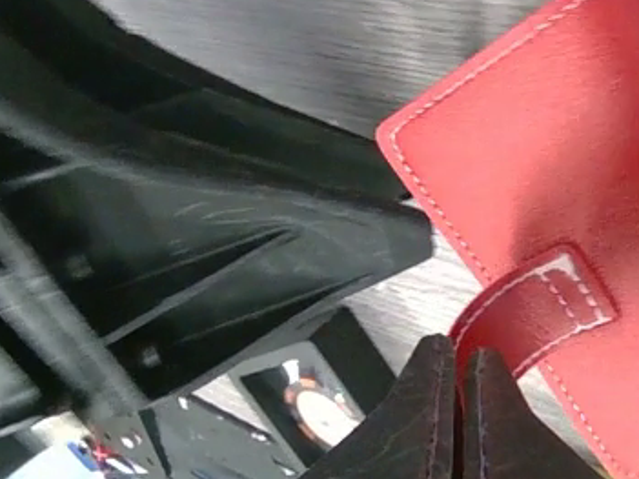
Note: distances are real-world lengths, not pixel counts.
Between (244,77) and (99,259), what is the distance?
3.40 inches

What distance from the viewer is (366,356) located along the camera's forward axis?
0.276 meters

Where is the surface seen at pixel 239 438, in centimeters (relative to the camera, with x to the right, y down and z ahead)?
(-3.8, 9.8, 39.9)

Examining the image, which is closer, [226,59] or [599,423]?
[599,423]

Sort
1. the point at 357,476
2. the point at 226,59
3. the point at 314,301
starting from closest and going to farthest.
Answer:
the point at 357,476
the point at 314,301
the point at 226,59

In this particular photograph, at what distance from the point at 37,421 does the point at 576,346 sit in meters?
0.120

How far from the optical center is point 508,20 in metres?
0.172

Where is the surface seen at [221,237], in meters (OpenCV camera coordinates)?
(-0.021, 0.000, 0.186)

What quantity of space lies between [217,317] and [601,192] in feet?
0.321

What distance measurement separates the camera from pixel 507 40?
0.151m

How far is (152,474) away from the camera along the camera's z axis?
0.488 metres

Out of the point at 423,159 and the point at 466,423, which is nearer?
the point at 466,423

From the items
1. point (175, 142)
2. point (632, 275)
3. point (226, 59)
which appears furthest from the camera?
point (226, 59)

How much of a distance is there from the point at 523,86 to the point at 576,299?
0.045m

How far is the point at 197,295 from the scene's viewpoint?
0.194 m

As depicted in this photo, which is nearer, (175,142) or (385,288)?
(175,142)

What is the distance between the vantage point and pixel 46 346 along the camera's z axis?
17.9cm

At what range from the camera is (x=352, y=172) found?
20.9cm

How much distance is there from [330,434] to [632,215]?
19.0cm

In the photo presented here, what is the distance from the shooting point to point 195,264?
7.36 inches

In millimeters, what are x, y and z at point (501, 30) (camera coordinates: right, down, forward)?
(41, -47, 175)

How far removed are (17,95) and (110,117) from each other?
0.77 inches

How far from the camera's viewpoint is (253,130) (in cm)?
20.2
